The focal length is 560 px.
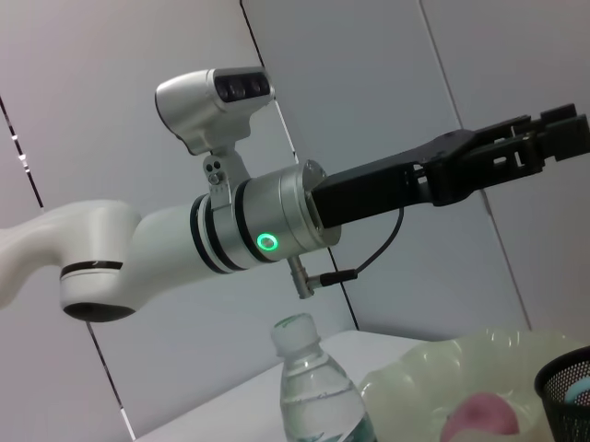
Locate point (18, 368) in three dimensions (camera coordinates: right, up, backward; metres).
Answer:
(-0.391, -0.203, -0.780)

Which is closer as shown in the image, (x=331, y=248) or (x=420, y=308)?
(x=420, y=308)

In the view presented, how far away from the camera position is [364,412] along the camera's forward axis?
39.4 centimetres

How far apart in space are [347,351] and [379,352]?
6.9cm

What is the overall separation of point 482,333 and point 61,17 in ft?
2.413

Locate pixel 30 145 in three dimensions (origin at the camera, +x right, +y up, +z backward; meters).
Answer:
(-0.387, 0.111, -0.807)

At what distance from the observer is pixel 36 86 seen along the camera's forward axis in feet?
2.682

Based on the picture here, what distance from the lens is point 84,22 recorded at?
85.2 cm

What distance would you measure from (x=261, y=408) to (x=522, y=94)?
0.509 metres

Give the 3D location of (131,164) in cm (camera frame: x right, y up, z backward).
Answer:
(-26.1, 8.9, -86.0)

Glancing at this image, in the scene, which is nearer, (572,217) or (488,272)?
(572,217)

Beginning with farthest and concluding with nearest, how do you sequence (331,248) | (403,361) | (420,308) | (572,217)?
(331,248), (420,308), (403,361), (572,217)

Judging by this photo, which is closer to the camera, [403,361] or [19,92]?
[403,361]

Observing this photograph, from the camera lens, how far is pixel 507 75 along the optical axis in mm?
532

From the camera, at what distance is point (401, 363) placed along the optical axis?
23.28 inches

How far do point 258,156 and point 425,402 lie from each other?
0.516 metres

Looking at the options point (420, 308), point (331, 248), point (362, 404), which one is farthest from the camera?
point (331, 248)

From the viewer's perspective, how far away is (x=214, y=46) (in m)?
0.930

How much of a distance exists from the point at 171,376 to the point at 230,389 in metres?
0.099

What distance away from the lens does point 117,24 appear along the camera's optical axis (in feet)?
2.858

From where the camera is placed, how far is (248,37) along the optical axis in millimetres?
954

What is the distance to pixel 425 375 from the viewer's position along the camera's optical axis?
582 mm

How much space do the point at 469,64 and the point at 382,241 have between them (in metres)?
0.323
